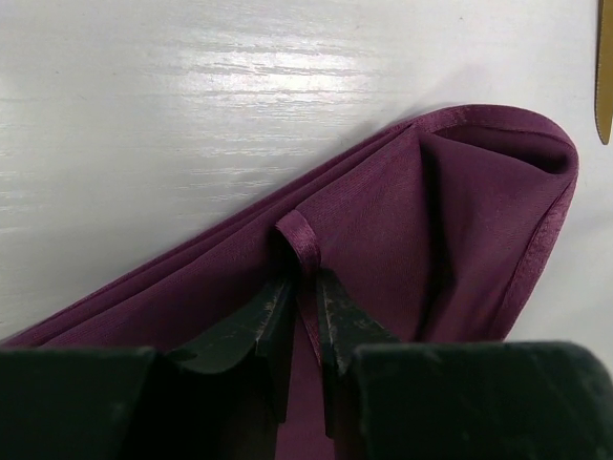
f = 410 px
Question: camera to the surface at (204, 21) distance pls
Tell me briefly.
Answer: 0.114 m from the camera.

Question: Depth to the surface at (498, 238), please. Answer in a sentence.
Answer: I'd estimate 0.163 m.

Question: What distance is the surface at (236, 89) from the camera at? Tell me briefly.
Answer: 0.123 m.

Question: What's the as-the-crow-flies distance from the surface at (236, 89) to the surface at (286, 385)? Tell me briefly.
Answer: 0.092 m or so.

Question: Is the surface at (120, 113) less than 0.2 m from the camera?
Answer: yes

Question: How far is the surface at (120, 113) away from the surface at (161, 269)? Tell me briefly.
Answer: 0.046 m

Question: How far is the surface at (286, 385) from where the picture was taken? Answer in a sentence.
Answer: I'd estimate 0.128 m.

